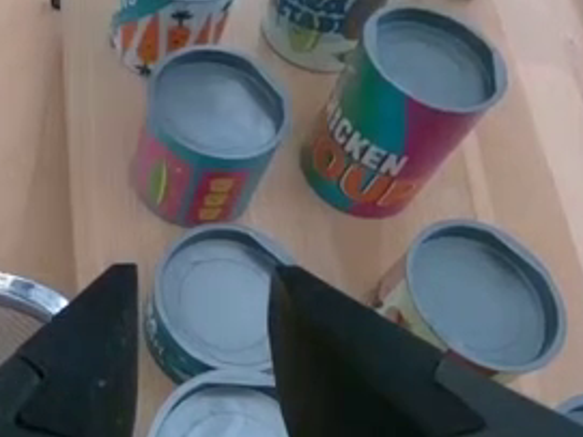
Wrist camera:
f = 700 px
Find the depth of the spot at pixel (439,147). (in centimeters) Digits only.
34
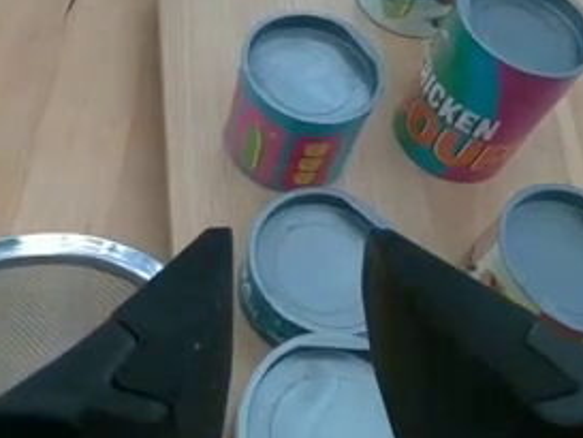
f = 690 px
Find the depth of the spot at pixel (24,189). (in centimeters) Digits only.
35
